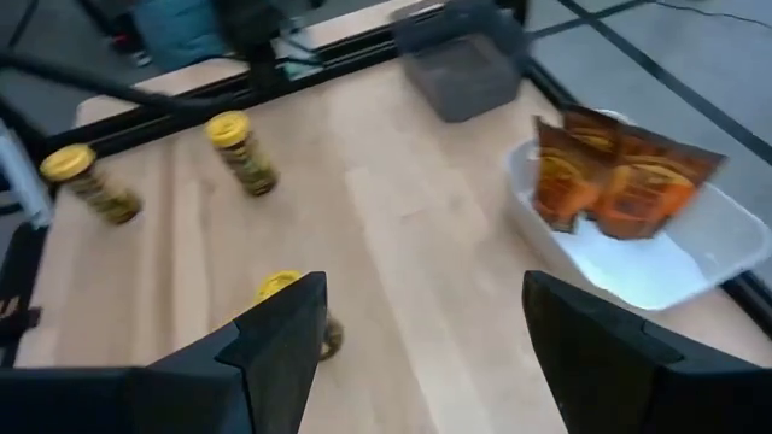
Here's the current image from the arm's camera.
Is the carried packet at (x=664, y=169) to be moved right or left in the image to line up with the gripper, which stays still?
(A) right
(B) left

B

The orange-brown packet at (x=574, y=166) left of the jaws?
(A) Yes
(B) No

B

